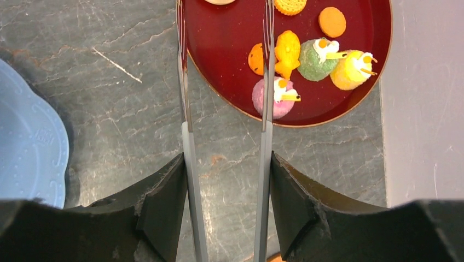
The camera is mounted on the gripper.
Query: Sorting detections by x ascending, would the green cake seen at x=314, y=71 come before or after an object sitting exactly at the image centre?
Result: after
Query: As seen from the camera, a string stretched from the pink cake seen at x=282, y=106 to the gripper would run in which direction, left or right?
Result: left
